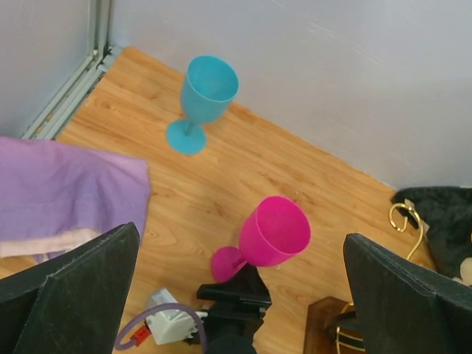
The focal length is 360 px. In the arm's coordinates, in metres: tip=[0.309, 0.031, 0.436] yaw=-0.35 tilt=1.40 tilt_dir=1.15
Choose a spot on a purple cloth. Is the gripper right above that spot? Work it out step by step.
Purple cloth: pixel (35, 188)
Going straight down, the gripper lands at: (126, 342)
Error right in the image ≈ -0.158 m
Error up in the image ≈ 0.180 m
Image right, in the arm's axes = (cos(yaw), sin(yaw)) = (cos(-0.35), sin(-0.35)) = (0.939, -0.343)
Image up, in the arm's axes = (-sin(yaw), cos(yaw)) = (0.343, 0.939)
Move = error right · image right + error up · image up = -0.158 · (0.939, -0.343) + 0.180 · (0.343, 0.939) = (-0.087, 0.223) m
Goal = tip + move = (0.309, 0.031) + (-0.087, 0.223) = (0.222, 0.254) m
Length of the move = √((-0.087)² + 0.223²) = 0.239 m
Lined up (within 0.02 m)? 0.239 ≥ 0.02, so no
